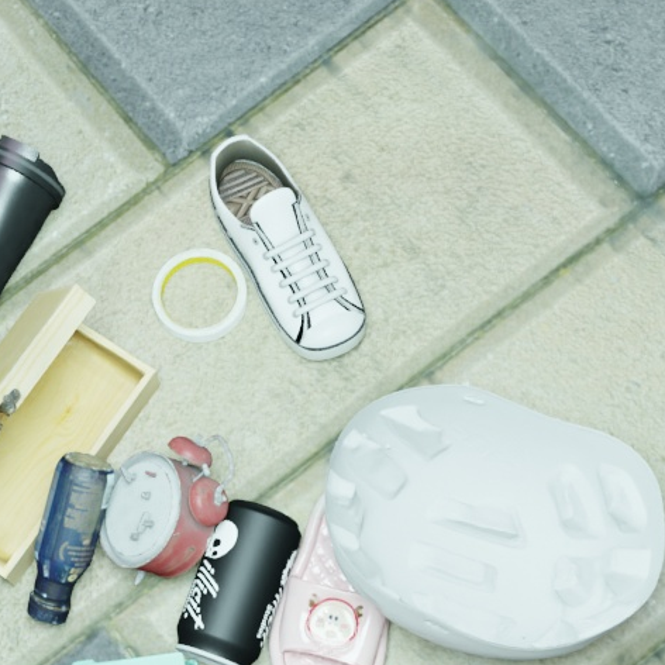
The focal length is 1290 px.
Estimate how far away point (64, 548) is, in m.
1.169
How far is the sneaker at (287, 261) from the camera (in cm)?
125.0
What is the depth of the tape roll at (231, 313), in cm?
128.8
